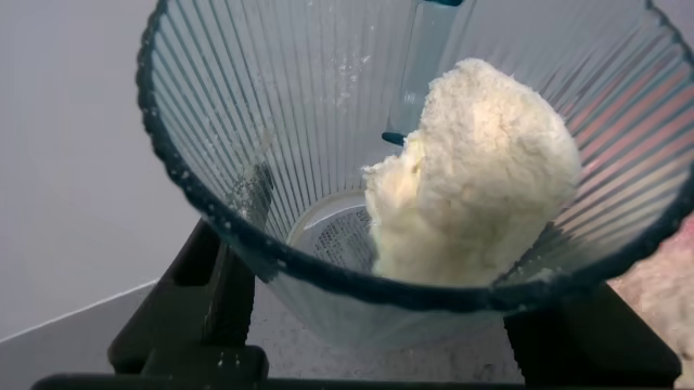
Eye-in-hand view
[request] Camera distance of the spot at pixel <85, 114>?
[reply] about 11.8in
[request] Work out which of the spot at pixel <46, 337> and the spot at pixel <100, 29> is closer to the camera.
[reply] the spot at pixel <100, 29>
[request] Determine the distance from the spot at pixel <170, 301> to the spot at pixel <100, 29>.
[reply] about 10.7in
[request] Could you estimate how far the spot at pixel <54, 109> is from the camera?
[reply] about 11.7in
